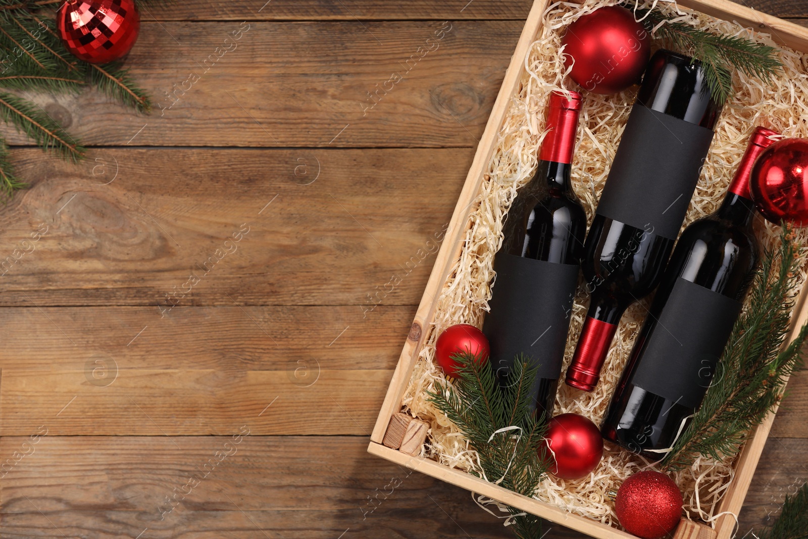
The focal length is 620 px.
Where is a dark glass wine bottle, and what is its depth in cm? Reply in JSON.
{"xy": [644, 200], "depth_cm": 52.7}
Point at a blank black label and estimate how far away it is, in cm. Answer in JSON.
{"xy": [655, 171], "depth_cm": 52.7}
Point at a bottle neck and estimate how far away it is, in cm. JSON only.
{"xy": [741, 187], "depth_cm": 53.5}
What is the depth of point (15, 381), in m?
0.635
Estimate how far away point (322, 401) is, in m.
0.637
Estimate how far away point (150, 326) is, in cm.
63.6
